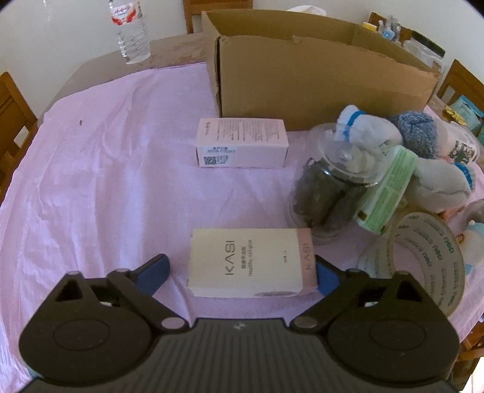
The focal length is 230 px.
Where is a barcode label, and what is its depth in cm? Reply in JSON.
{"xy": [217, 160], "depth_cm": 19.0}
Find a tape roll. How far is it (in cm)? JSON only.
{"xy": [420, 231], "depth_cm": 13.3}
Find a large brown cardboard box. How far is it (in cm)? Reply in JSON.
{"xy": [293, 67], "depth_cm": 16.2}
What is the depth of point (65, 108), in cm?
28.3
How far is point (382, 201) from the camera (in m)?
0.13
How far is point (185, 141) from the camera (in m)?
0.22
